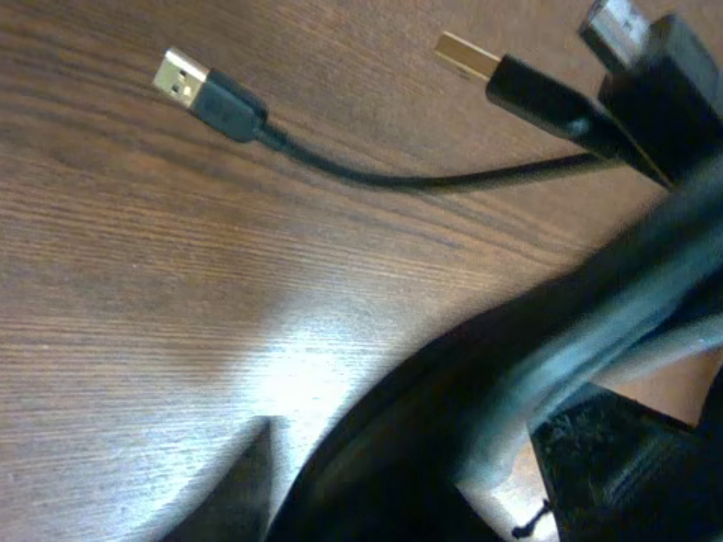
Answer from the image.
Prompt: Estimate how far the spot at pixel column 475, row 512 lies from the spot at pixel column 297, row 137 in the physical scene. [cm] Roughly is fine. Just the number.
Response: 18

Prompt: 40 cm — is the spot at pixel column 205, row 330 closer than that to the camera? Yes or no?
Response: Yes

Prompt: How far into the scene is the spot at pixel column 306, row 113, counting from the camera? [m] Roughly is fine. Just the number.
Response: 0.21

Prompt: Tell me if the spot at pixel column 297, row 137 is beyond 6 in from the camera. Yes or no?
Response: Yes

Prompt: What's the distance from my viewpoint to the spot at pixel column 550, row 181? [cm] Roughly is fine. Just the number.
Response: 34

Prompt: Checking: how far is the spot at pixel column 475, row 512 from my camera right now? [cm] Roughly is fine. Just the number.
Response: 6

